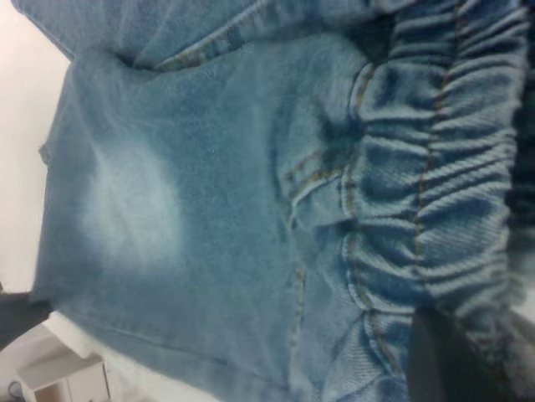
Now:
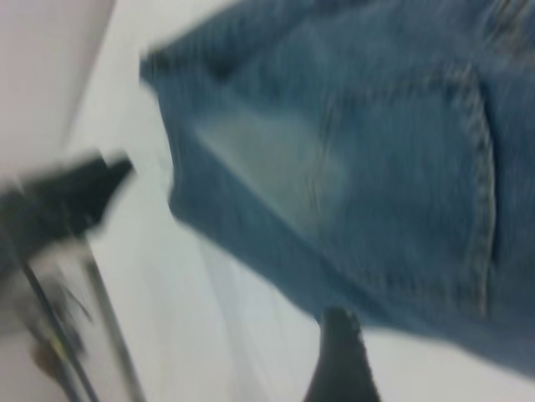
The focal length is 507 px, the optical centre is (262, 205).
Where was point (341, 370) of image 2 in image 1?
on the gripper
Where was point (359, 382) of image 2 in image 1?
on the gripper
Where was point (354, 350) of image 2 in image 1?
on the gripper
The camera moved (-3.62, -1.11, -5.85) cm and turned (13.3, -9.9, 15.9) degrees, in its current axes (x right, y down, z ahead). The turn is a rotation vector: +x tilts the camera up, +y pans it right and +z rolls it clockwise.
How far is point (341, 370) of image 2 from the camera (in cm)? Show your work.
Same point in image 1: it moves with the camera, so can't triangulate
Estimated depth ~ 9.4 cm
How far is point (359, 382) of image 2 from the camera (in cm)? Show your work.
Same point in image 1: it moves with the camera, so can't triangulate
Estimated depth ~ 9.1 cm
